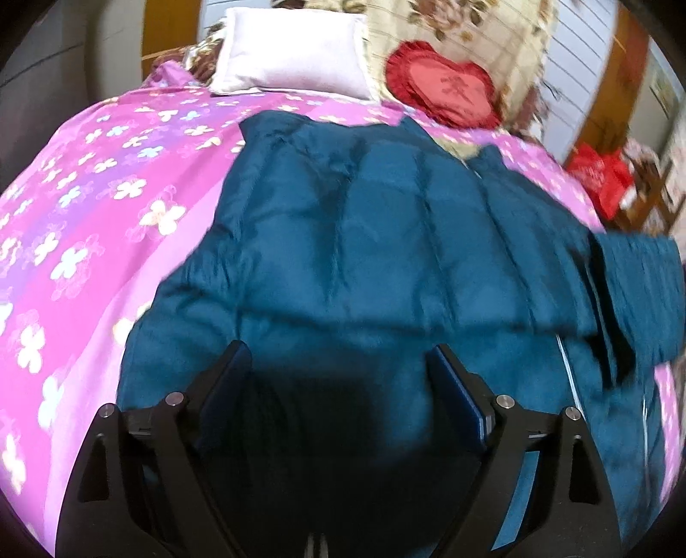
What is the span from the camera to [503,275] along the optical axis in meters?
0.150

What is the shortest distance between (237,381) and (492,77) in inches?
46.54

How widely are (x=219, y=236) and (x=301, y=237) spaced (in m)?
0.046

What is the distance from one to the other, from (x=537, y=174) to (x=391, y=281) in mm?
694

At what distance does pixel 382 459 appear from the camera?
8.9cm

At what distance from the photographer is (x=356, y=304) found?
0.127 m

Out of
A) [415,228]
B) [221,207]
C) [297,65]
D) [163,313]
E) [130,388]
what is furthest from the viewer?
[297,65]

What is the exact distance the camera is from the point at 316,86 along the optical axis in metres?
0.517

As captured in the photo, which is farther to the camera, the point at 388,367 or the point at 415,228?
the point at 415,228

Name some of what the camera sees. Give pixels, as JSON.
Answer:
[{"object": "pink flower-print bed cover", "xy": [86, 223]}]

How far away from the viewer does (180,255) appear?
162 millimetres

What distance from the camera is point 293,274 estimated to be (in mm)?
127

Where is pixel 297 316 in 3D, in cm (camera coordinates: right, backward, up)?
(-2.0, -12.2, -1.6)

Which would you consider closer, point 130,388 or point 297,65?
point 130,388

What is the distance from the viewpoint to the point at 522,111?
0.638 m

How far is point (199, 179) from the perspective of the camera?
221mm

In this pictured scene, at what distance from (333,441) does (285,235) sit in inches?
4.03

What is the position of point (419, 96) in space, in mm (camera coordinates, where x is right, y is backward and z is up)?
(259, -678, 596)
